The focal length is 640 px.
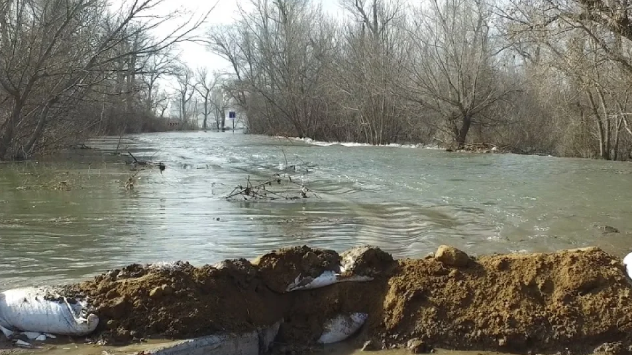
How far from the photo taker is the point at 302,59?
153 ft

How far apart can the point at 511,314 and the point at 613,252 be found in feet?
9.47

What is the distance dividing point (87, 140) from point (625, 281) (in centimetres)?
2932

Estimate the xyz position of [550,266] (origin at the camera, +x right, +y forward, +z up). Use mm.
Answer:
(1714, 4592, -652)

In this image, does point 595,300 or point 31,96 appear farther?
point 31,96

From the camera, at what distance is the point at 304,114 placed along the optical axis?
46.1 meters

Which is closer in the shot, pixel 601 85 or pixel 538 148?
pixel 601 85

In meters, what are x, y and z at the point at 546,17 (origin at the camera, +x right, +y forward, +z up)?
(6.09, 16.68, 4.22)

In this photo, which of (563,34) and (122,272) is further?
(563,34)

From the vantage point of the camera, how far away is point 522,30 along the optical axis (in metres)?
16.9

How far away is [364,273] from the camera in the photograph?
474 cm

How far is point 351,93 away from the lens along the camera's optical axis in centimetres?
3966

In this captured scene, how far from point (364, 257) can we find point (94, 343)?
6.53 feet

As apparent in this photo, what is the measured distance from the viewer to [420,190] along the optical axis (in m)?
13.4

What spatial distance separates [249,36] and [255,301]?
52.7m

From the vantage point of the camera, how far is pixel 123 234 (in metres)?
7.92

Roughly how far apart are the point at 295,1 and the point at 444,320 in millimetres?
48550

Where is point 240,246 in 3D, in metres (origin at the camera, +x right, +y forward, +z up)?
(-0.85, 7.23, -0.77)

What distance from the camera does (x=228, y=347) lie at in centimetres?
398

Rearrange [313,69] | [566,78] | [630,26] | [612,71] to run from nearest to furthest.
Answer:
[630,26] < [612,71] < [566,78] < [313,69]

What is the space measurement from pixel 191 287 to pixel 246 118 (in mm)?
59484

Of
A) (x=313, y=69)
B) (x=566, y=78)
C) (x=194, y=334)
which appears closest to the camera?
(x=194, y=334)

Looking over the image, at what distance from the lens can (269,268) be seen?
4681mm
